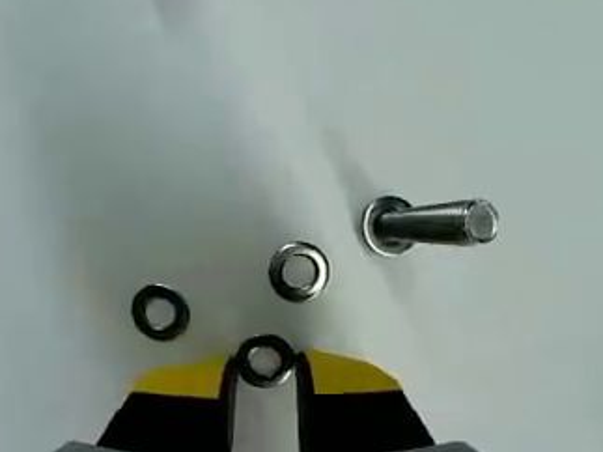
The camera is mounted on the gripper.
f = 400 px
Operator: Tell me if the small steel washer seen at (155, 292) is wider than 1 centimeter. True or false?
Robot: true
